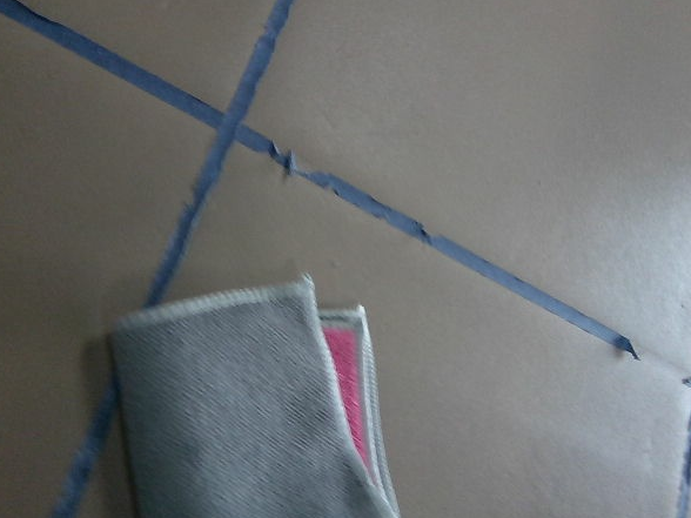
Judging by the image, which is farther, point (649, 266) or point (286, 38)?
point (649, 266)

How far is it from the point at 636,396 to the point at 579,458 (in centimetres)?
7.0

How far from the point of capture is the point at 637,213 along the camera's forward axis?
1.379 ft

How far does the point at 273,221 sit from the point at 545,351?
0.202 m

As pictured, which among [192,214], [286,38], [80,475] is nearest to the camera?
[80,475]

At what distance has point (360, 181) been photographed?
32.0 centimetres

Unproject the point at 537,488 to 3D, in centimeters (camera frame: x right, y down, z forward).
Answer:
(12.2, 14.5, 34.6)

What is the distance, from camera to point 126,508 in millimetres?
246

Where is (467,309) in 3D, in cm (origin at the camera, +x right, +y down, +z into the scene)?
(7.6, 3.2, 34.1)

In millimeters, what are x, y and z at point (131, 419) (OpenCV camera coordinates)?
(-97, 73, 247)

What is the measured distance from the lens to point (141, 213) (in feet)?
0.872

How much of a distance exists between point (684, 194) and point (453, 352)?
0.266 m

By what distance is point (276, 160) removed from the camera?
300 mm

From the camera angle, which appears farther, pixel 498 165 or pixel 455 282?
pixel 498 165

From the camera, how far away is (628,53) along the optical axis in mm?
441

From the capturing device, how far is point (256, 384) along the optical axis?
26.4 cm

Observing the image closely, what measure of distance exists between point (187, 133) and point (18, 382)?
0.460 ft

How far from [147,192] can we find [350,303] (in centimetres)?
12.2

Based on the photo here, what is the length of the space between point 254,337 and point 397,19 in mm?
221

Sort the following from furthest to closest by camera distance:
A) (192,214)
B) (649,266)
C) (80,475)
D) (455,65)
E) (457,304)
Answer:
(649,266), (455,65), (457,304), (192,214), (80,475)

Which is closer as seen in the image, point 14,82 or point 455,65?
point 14,82

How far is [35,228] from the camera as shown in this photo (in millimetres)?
245

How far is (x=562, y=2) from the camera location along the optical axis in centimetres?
41.5
